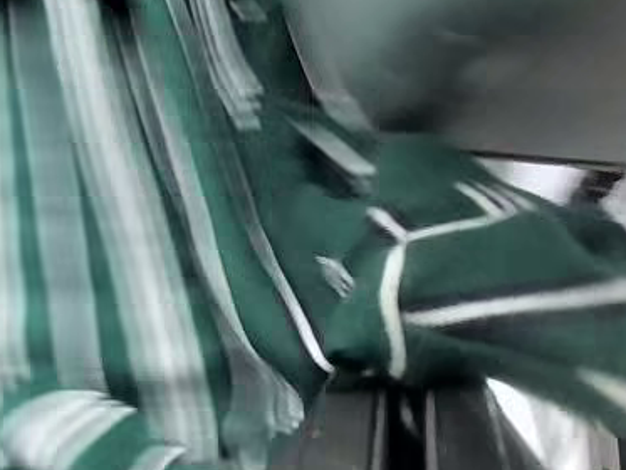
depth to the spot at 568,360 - 7 centimeters.
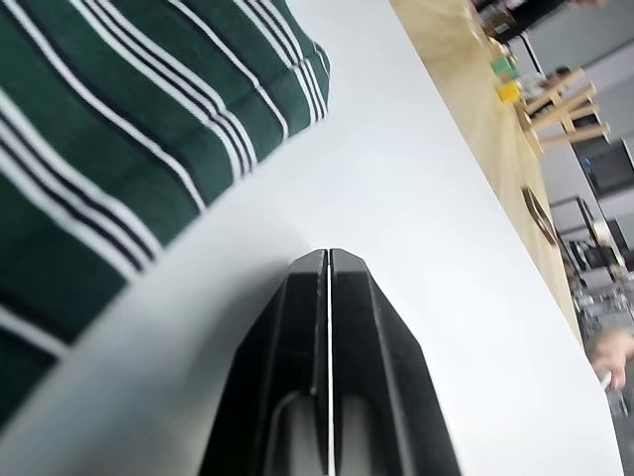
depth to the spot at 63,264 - 7 centimeters.
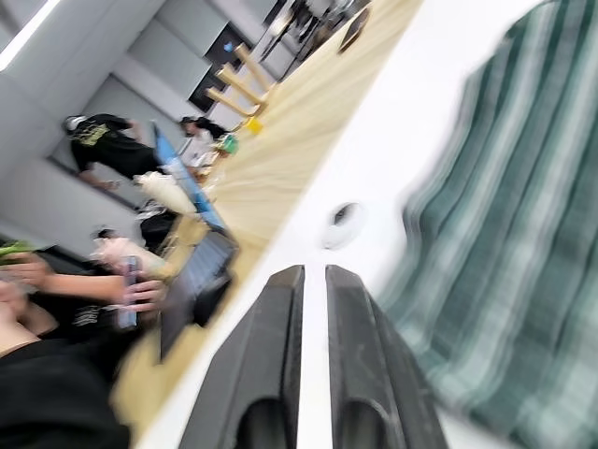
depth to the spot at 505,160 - 20 centimeters.
